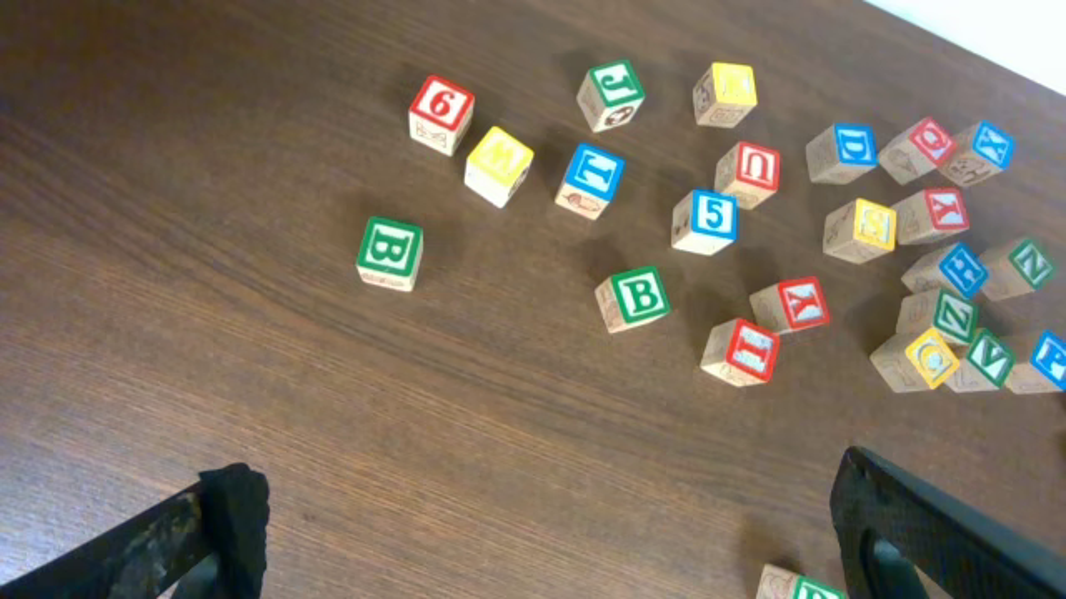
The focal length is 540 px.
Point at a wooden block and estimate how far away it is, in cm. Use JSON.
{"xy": [860, 223], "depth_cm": 35.7}
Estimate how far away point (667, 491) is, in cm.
32.3
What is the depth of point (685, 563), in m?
0.315
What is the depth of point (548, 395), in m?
0.324
